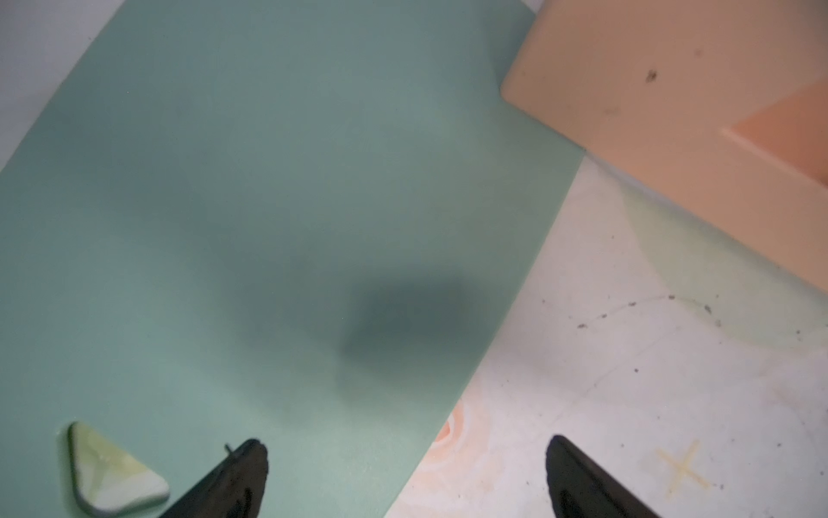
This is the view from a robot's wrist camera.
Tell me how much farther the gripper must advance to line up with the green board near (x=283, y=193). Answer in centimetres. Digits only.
8.4
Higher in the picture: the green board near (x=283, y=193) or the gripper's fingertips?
the green board near (x=283, y=193)
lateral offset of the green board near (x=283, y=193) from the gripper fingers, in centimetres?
left 6.4
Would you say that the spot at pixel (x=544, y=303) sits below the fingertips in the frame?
no
